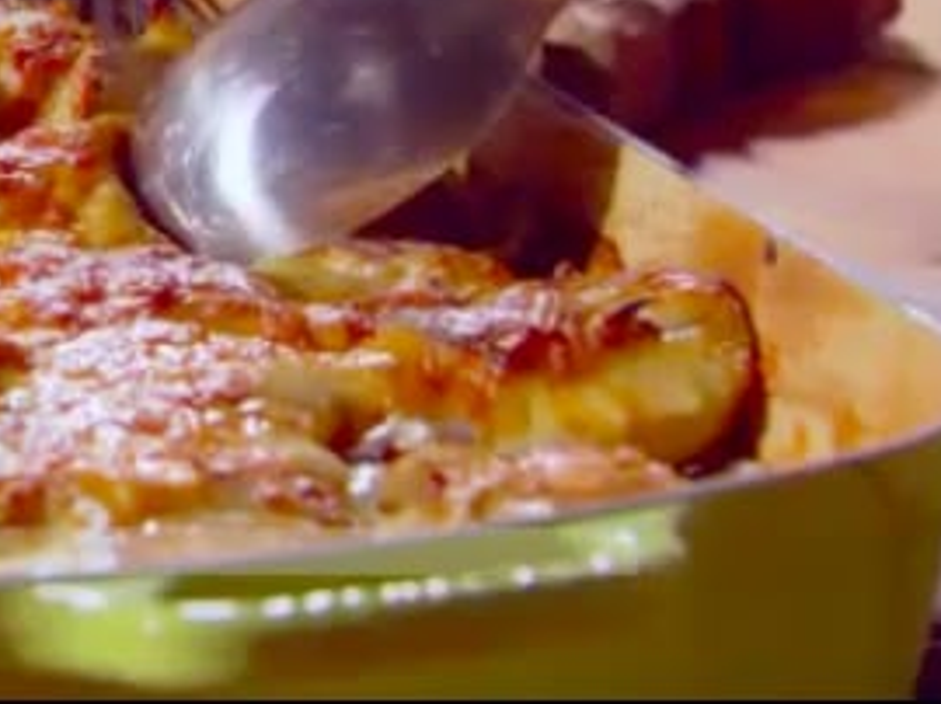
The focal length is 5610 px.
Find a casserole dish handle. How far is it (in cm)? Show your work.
Pixel: (315, 597)
Edges: (15, 646), (677, 534)
Apparent size = √((677 - 15)² + (646 - 534)²) = 671 px
Actual size ≈ 9.6 cm
Distance from the camera = focal length · actual size / apparent size = 5610 · 9.6 / 671 = 80.3 cm
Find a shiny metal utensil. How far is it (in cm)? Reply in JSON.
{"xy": [385, 71], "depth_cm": 103.7}
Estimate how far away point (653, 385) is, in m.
0.962
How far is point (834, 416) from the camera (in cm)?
95.3
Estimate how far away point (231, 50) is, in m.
1.045
